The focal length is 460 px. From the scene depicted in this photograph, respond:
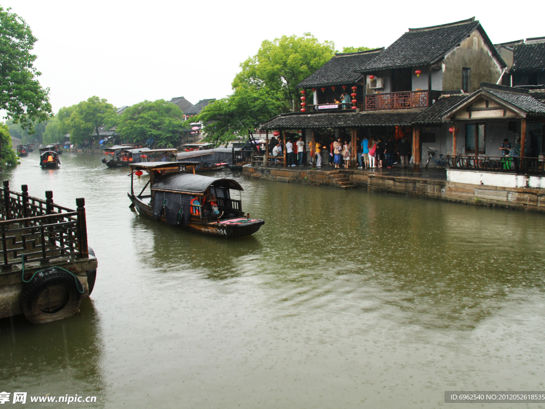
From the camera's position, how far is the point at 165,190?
1534 centimetres

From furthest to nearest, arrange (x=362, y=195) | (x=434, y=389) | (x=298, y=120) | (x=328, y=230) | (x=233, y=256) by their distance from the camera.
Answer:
(x=298, y=120) > (x=362, y=195) > (x=328, y=230) > (x=233, y=256) > (x=434, y=389)

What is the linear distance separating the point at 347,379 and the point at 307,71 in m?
34.4

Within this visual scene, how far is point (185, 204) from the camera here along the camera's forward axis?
14.7 meters

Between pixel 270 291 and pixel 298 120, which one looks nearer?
pixel 270 291

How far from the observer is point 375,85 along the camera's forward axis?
26387 millimetres

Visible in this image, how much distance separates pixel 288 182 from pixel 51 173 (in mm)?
21625

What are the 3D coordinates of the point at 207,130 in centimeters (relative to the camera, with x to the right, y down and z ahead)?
(-491, -559, 3489)

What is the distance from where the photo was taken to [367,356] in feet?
22.8

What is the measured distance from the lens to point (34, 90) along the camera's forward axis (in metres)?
35.2

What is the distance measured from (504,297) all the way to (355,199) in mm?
12037

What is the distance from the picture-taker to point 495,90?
1996 centimetres

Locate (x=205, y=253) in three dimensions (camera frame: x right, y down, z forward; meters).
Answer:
(-1.85, 1.36, 12.71)

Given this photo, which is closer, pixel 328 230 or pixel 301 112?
pixel 328 230

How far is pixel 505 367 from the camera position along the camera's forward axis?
21.6ft

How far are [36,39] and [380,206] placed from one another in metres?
32.4

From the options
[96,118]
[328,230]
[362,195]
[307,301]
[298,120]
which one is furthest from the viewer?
[96,118]

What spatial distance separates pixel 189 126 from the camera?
5709 centimetres

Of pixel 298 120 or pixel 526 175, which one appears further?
pixel 298 120

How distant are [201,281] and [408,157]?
1837 centimetres

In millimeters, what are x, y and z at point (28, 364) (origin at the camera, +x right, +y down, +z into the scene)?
(-3711, 2437, 7008)

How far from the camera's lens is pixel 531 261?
36.9 feet

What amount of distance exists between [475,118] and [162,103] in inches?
1973
